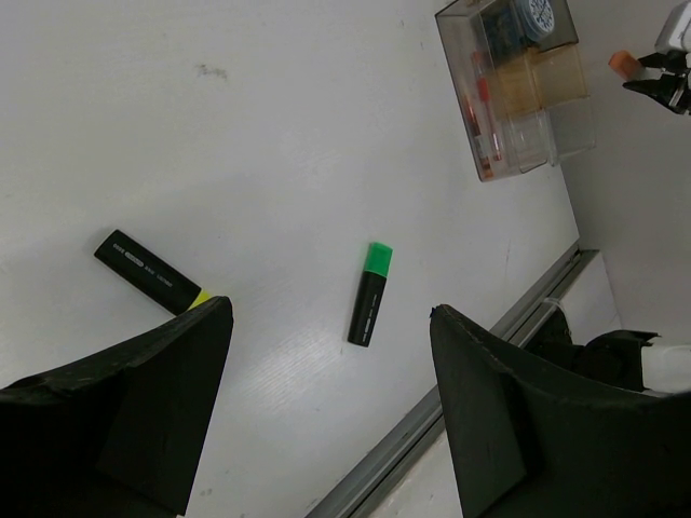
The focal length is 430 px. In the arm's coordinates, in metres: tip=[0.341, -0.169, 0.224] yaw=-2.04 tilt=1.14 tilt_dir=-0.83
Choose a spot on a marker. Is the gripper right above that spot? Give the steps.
Marker: at (373, 281)
Spot straight below the gripper: (165, 314)
Error right in the picture ≈ 0.193 m
Error up in the picture ≈ 0.036 m
Picture right, in the arm's axes = (cos(yaw), sin(yaw)) = (cos(-2.04), sin(-2.04)) = (-0.452, -0.892)
Picture up, in the arm's axes = (-sin(yaw), cos(yaw)) = (0.892, -0.452)
Move = error right × picture right + error up × picture up = 0.193 × (-0.452, -0.892) + 0.036 × (0.892, -0.452) = (-0.055, -0.188) m
Goal = tip + move = (0.341, -0.169) + (-0.055, -0.188) = (0.286, -0.357) m
Distance to move = √((-0.055)² + (-0.188)²) = 0.196 m
Lined up (within 0.02 m)? 0.196 ≥ 0.02, so no
